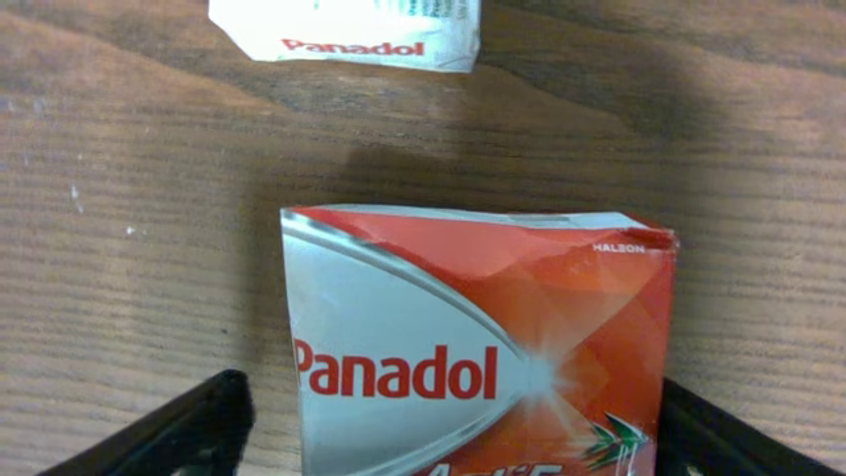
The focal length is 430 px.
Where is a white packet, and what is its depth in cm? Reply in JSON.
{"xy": [350, 31], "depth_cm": 7.9}
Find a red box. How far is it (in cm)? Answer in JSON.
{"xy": [476, 345], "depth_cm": 7.1}
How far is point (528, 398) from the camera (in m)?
0.07
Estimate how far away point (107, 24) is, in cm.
10.6
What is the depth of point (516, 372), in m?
0.07
